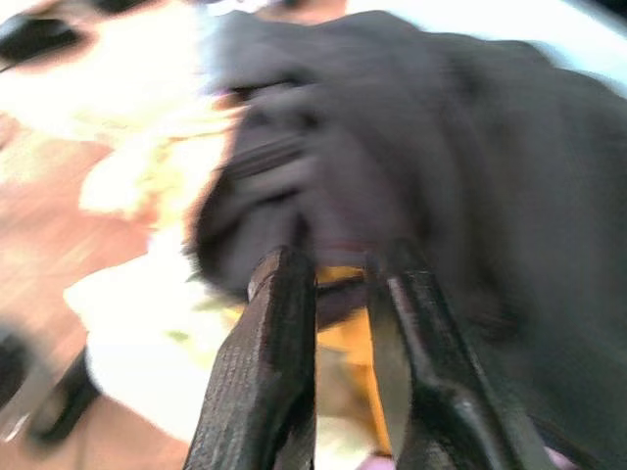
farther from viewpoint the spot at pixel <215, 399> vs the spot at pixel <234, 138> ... the spot at pixel <234, 138>
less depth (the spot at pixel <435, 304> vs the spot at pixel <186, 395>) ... the spot at pixel <435, 304>
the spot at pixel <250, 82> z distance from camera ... 18.9 cm
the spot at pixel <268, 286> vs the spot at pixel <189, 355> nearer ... the spot at pixel <268, 286>
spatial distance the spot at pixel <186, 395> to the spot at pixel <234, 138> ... 10.8 cm
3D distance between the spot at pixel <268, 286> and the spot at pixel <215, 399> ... 2.4 cm
